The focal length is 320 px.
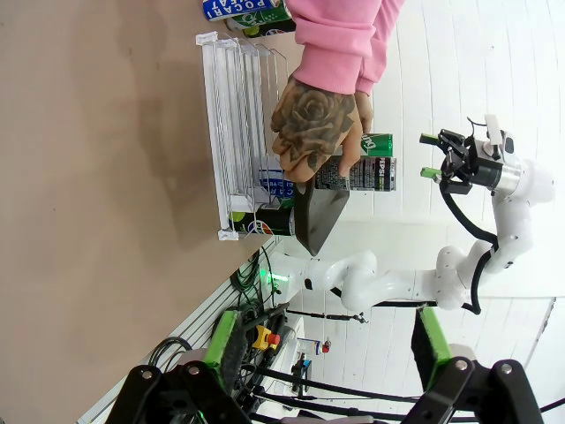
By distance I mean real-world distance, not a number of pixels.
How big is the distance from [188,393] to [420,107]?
204.1 centimetres

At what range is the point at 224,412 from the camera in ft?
0.281

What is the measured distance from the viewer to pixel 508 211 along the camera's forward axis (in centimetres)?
56.2

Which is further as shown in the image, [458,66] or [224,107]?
[458,66]

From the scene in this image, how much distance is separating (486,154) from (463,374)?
57.2 centimetres

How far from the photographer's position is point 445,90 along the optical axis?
1683mm

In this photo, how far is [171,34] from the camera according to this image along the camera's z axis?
421 mm

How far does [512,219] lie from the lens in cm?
55.2

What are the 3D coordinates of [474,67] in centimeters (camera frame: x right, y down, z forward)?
(119.4, -90.8, 156.5)

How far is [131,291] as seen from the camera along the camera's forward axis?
393 mm

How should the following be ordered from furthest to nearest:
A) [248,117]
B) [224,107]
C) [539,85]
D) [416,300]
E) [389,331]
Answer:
[389,331]
[539,85]
[416,300]
[248,117]
[224,107]

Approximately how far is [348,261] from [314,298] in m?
1.322

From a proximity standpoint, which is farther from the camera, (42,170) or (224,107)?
(224,107)

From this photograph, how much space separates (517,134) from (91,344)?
2.222 m

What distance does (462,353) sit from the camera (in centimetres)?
10.2

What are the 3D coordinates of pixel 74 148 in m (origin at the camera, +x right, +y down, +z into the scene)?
(-0.230, -0.074, 0.300)

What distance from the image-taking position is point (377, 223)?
6.704ft

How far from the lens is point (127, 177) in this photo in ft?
1.251

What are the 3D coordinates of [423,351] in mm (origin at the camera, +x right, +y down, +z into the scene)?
(60, 57, 117)

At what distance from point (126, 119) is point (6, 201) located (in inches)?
7.57

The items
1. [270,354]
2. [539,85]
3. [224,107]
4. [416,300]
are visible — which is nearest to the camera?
[224,107]

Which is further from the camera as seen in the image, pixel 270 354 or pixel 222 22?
pixel 270 354

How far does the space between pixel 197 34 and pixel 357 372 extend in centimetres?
270.2
